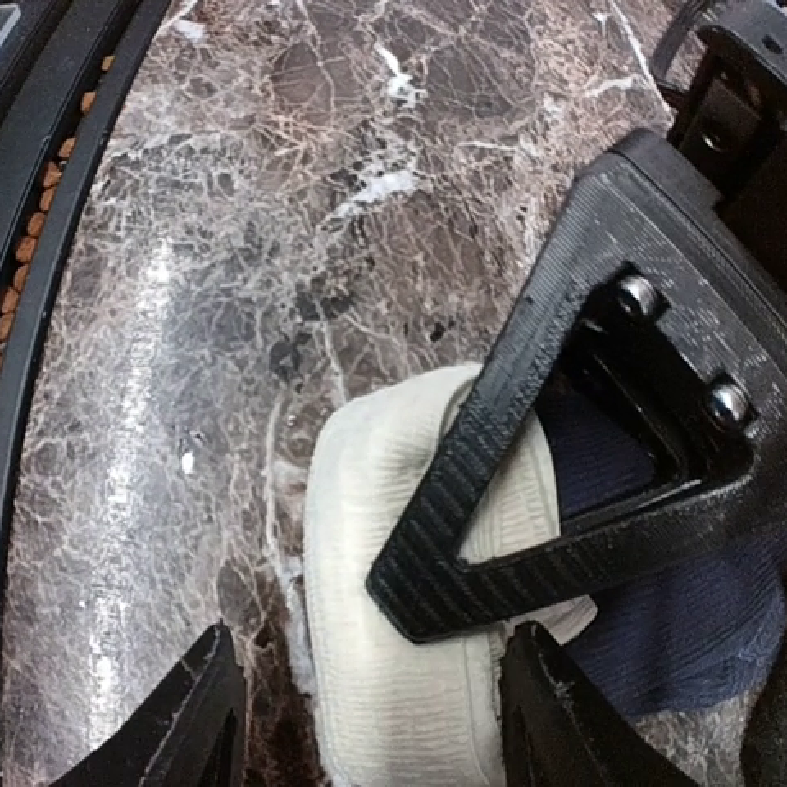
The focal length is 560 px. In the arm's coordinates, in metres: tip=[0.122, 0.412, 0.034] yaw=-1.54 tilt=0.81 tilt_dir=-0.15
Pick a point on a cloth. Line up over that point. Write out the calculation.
Cloth: at (405, 712)
Where the gripper would land: (371, 677)
Offset right in the image ≈ 0.004 m
Offset up in the image ≈ -0.005 m
Image right, in the arm's axes = (cos(yaw), sin(yaw)) = (cos(-1.54), sin(-1.54)) = (0.031, -1.000)
Image up, in the arm's axes = (-sin(yaw), cos(yaw)) = (1.000, 0.031)
Move = offset right × image right + offset up × image up = 0.004 × (0.031, -1.000) + (-0.005) × (1.000, 0.031) = (-0.005, -0.004) m
Target = tip + move = (0.122, 0.412) + (-0.005, -0.004) = (0.117, 0.408) m
Distance to move = √((-0.005)² + (-0.004)²) = 0.006 m
Already lined up (within 0.02 m)? 0.006 < 0.02, so yes
